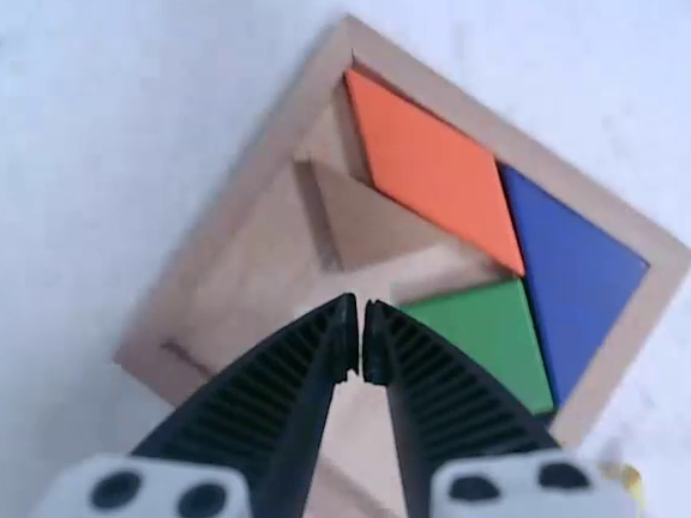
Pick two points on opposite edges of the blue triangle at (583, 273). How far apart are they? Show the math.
Actual size: about 3.3 cm
Endpoints: (528, 286), (643, 260)
Size in the image = sqrt((643 - 528)^2 + (286 - 260)^2) = 118 px
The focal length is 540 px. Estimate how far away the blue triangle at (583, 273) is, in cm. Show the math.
Depth = focal length * actual size / size in the image = 540 * 3.3 / 118 = 15.1 cm
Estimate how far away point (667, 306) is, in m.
0.158
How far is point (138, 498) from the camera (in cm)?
7.0
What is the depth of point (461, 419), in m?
0.088
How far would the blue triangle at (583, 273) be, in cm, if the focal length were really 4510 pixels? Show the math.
Depth = focal length * actual size / size in the image = 4510 * 3.3 / 118 = 126.1 cm
